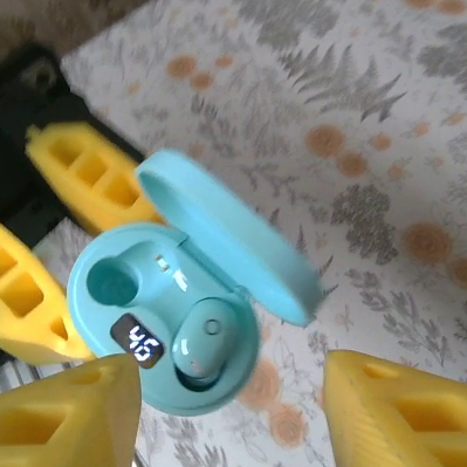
estimated 3D distance, the lid seen at <229, 234> to the earbud seen at <206, 334> - 3.3 cm
the earbud longest visible dimension - 2.1 cm
the earbud_width - 1.5 cm
viewer distance to the lid - 10.2 cm
the earbud depth - 12.0 cm
